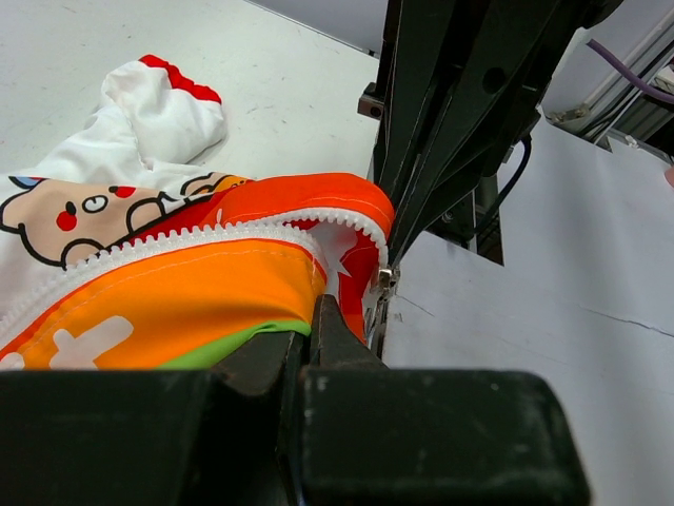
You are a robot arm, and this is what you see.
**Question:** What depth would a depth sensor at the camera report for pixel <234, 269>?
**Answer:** 11.9cm.

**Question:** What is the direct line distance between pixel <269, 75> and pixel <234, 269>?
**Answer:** 44.9cm.

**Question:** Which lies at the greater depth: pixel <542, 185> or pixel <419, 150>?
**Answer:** Pixel <542, 185>.

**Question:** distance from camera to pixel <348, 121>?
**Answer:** 50.3cm.

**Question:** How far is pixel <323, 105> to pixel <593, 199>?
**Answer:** 41.3cm.

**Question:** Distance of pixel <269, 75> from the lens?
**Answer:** 50.4cm.

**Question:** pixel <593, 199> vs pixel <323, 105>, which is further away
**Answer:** Pixel <593, 199>.

